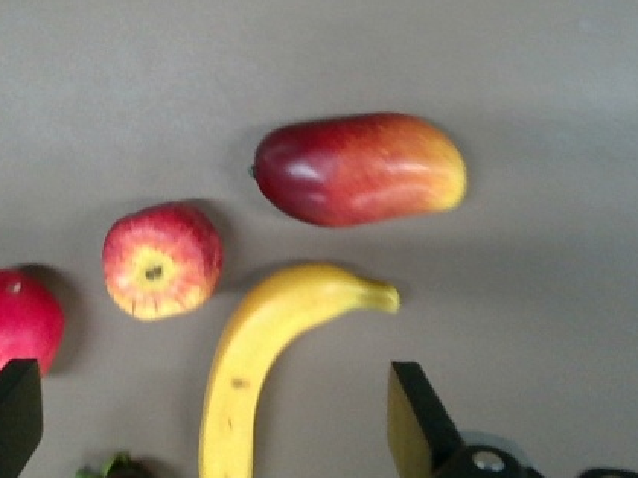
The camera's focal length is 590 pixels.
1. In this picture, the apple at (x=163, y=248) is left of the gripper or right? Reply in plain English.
Left, I think.
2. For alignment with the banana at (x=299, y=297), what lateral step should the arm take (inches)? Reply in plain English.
I'd say 1.5 inches to the right.
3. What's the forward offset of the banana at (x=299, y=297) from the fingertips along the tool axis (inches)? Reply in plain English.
Around 7.5 inches to go.
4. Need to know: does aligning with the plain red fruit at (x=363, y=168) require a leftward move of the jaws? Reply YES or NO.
NO
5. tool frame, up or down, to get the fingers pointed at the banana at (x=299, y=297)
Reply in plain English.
In the gripper's own frame, pointing straight at the banana at (x=299, y=297) requires the gripper to move down.
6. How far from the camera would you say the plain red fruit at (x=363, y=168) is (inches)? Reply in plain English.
Roughly 12.8 inches from the viewpoint.
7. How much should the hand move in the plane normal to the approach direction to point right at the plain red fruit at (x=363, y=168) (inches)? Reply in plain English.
It's 2.8 inches to the right and 1.9 inches up in the gripper's frame.
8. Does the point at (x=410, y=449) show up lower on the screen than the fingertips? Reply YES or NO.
YES.
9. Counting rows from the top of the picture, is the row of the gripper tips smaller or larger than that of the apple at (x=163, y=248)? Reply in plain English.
The row number is larger for the gripper tips.
